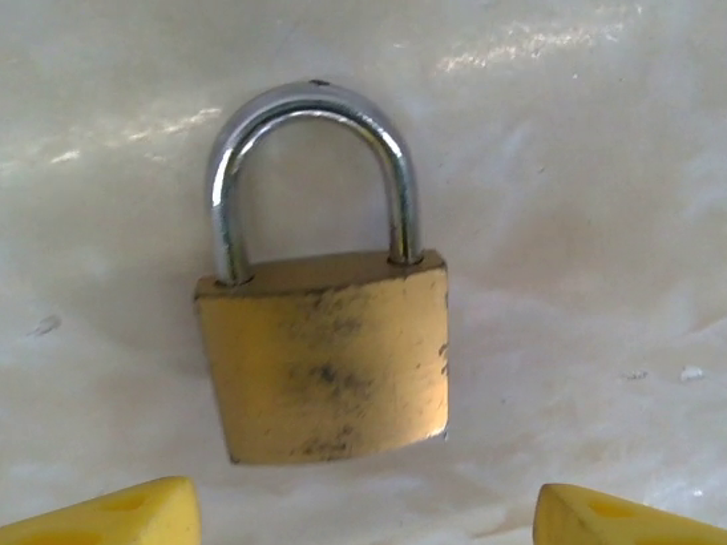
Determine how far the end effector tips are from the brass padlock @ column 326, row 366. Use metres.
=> 0.03m
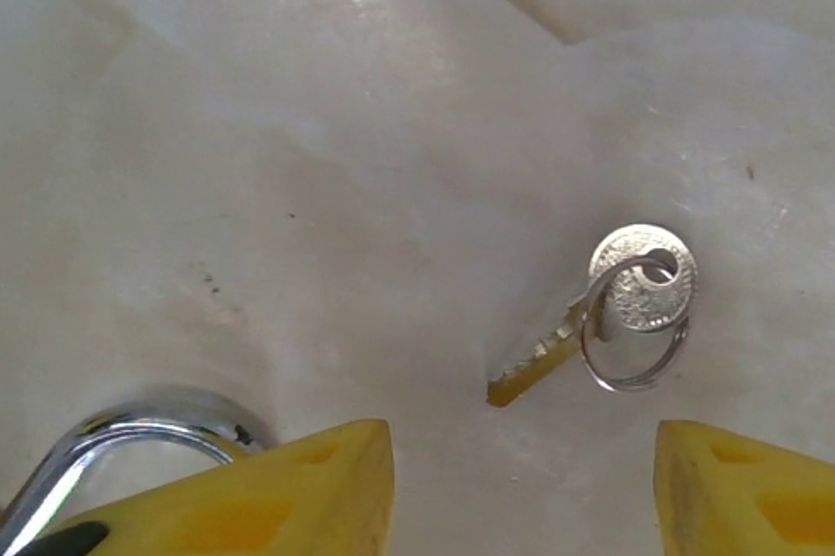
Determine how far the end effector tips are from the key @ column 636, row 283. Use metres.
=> 0.03m
